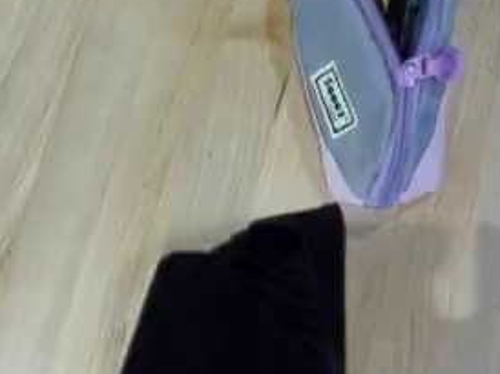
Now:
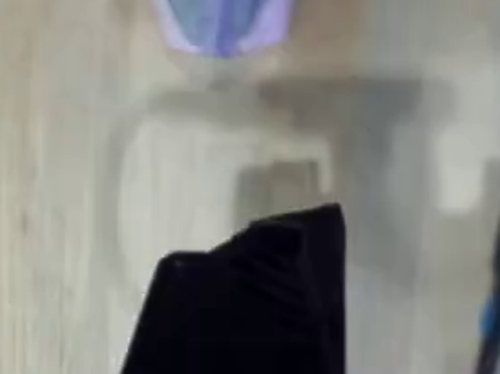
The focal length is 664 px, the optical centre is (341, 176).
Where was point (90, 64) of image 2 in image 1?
[217, 193]
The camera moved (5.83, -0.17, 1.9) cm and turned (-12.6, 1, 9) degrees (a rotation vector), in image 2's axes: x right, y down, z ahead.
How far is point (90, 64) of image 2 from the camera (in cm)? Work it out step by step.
Match in image 1: (217, 193)
Lens distortion: small
With the camera's turn undone = (217, 193) rotated by (12.6, -1, -9) degrees = (196, 66)
Shift in x = 196 − 90 = 106 px
Pixels from centre = 196 − 341 = -145 px
Depth = (focal length × move right − pixels from centre × move ahead) ÷ shift = (664 × 5.83 − (-145) × 1.9) ÷ 106 = (3871.12 − (-275.5)) ÷ 106 = 4146.62 ÷ 106 = 39.1 cm
